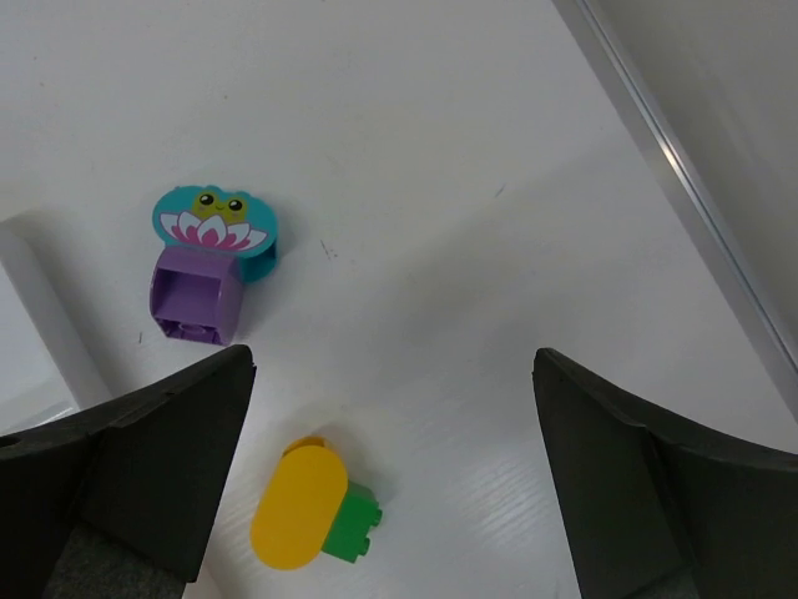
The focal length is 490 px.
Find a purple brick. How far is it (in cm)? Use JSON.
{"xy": [196, 295], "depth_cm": 23.3}
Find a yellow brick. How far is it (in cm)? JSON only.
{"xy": [297, 506], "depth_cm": 24.8}
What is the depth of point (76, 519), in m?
0.07
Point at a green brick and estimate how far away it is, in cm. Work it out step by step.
Position in the image: (352, 524)
Edge pixels: (336, 516), (371, 530)
Size in the image = √((371 - 336)² + (530 - 516)²) = 38 px
Real size ≈ 2.0 cm
Distance = focal length × real size / size in the image = 490 × 2.0 / 38 = 25.8 cm
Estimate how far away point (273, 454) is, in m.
0.28
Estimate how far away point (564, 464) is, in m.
0.12
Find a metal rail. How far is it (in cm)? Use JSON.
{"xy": [698, 186], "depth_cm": 37.2}
